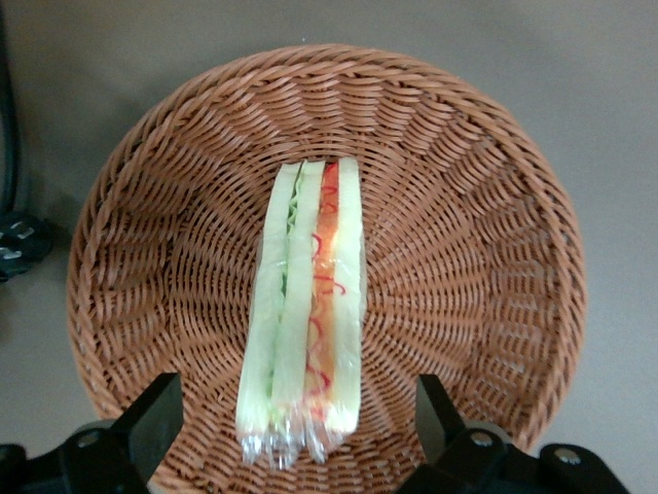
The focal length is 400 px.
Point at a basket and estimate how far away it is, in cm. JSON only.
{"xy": [473, 257], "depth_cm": 26.3}
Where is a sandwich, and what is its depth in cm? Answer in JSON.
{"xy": [306, 309], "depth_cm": 17.9}
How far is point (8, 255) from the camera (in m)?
0.242
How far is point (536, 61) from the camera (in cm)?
26.0
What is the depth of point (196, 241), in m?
0.261
